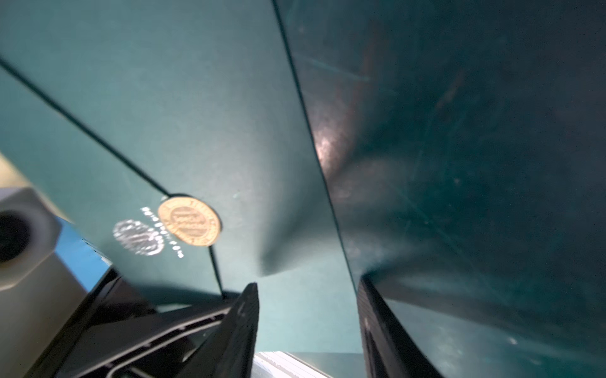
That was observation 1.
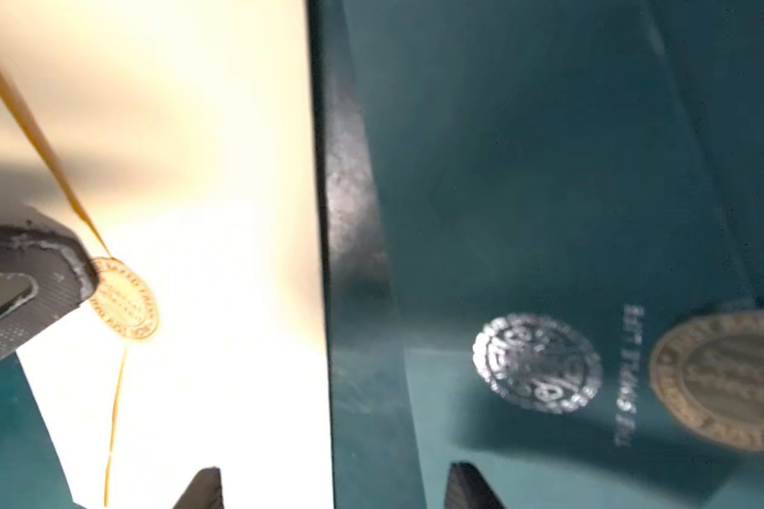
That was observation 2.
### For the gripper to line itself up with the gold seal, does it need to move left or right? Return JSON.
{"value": "left"}

